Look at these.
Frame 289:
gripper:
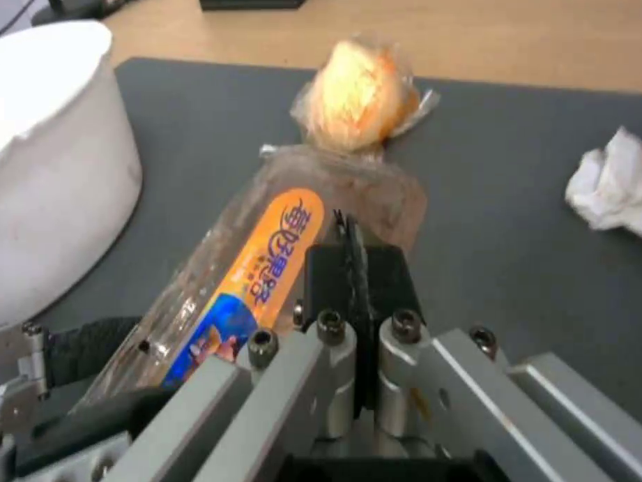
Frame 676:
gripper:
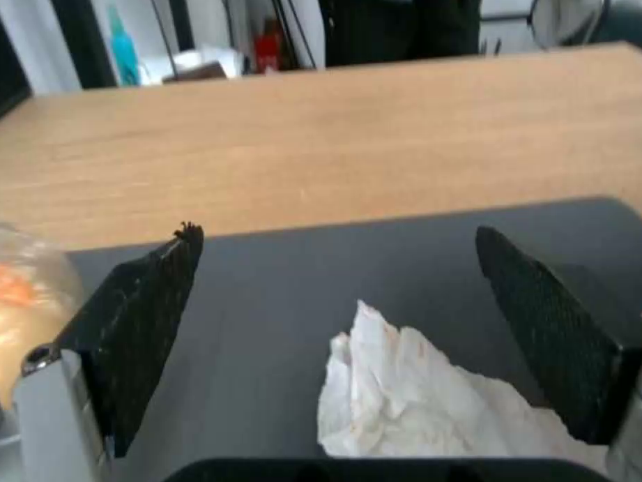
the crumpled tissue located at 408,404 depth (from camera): 12.3 cm.
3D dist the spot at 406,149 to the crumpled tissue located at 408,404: 20.1 cm.
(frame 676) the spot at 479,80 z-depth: 37.9 cm.
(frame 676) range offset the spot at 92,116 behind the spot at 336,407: 22.3 cm.
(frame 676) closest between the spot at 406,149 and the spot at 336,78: The spot at 406,149.
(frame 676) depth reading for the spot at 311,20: 237.6 cm.
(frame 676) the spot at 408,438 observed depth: 12.1 cm.
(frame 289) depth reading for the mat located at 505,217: 21.5 cm.
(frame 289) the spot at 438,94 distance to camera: 30.7 cm.
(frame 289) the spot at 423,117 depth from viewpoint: 29.0 cm.
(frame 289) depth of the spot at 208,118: 35.5 cm.
